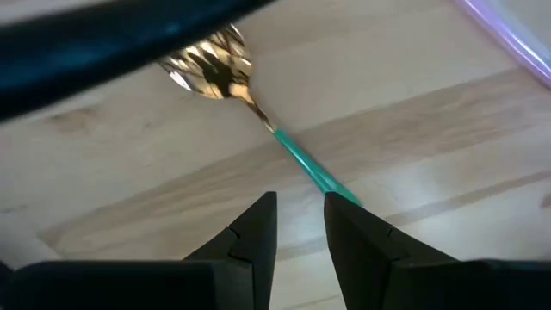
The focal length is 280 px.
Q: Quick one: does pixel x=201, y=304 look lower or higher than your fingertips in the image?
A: lower
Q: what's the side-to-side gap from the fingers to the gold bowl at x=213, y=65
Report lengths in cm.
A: left: 4.0
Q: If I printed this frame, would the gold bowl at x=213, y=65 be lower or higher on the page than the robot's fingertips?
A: higher
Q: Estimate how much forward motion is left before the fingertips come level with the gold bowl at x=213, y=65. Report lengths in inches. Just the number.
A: 1.6
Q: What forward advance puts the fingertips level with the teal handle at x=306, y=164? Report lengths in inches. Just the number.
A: 2.5
